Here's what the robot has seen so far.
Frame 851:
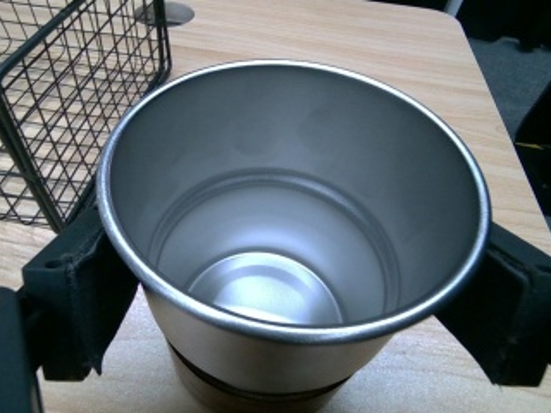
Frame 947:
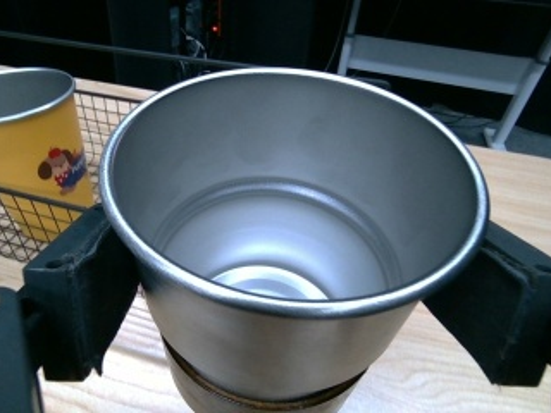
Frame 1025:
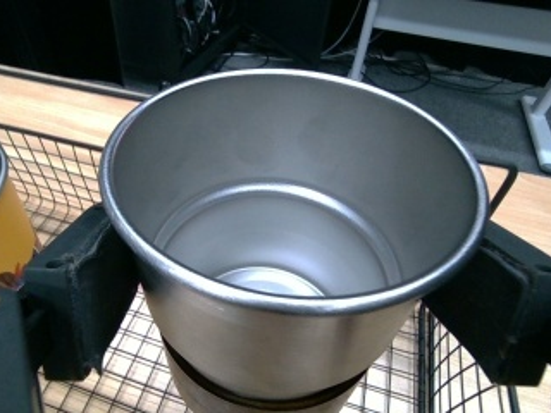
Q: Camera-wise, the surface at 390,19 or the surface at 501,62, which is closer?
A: surface at 390,19
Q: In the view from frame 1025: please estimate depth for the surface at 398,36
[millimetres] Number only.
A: 1877
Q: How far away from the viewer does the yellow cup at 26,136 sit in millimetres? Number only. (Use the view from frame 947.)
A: 216
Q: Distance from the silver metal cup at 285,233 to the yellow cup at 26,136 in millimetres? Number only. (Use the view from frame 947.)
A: 186
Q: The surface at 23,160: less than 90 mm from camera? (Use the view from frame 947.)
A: no
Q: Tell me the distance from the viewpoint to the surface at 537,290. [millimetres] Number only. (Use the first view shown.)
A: 68
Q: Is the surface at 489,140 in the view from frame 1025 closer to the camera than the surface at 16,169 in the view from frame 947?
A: no
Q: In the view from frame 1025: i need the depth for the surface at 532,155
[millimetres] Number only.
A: 1437
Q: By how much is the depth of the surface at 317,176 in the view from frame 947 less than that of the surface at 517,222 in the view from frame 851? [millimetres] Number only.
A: 70
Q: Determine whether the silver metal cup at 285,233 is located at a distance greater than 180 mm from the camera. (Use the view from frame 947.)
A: no
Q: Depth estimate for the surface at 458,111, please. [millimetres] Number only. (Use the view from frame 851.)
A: 250
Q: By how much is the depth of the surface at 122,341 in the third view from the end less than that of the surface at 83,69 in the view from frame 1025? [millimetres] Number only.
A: 1321
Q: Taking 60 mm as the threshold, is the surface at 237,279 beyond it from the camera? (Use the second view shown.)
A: yes
